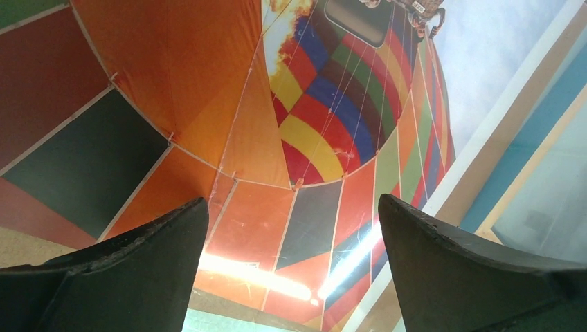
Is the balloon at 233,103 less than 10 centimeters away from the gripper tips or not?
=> yes
